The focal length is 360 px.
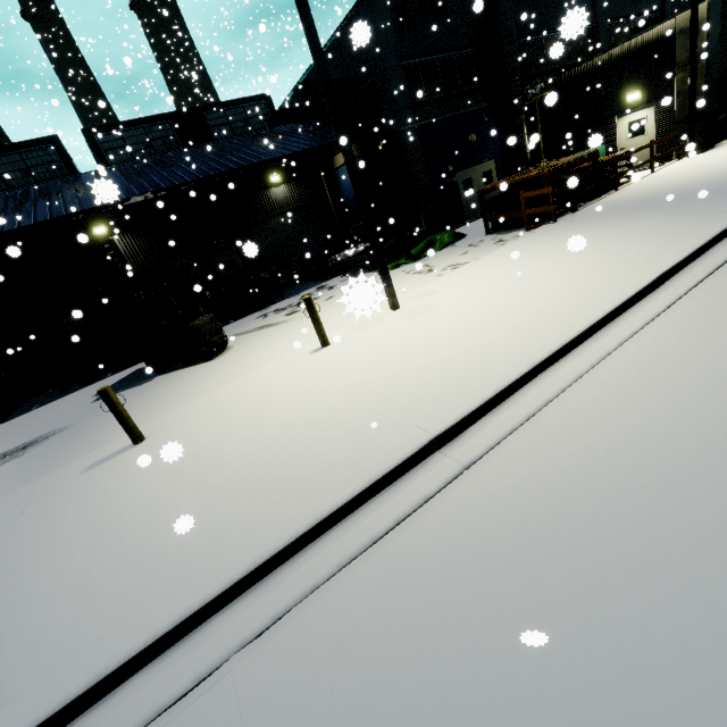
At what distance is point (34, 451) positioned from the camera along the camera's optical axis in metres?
8.71

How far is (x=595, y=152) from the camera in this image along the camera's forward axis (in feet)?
41.9

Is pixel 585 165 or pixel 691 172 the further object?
pixel 585 165

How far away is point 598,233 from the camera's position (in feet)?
30.1

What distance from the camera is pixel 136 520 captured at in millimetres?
4434

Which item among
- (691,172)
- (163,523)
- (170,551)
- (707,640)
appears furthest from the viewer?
(691,172)

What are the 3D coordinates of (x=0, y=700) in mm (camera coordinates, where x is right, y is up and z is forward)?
(-2845, -2640, 2850)

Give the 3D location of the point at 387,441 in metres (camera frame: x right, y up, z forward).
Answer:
(0.28, -0.90, 4.23)

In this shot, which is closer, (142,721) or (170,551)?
(142,721)

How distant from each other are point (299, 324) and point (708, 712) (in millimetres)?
10840

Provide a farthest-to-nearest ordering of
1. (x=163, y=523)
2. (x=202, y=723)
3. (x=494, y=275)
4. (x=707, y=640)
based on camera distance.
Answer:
(x=494, y=275) → (x=163, y=523) → (x=202, y=723) → (x=707, y=640)

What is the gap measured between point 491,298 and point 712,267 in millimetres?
3438

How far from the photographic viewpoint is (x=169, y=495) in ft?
15.4

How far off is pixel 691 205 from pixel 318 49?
921 centimetres

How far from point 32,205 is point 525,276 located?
17.8 m

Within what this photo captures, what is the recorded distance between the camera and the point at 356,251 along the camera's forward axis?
21719mm

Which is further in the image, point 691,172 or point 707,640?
point 691,172

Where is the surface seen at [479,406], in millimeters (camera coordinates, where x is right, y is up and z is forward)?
(1379, -504, 4305)

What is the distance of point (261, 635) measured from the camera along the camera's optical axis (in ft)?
9.57

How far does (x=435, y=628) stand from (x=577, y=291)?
5.87 metres

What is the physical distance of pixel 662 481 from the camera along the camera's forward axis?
117 inches

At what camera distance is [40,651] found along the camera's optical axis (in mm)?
3143

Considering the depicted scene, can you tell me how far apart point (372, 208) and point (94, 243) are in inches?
592
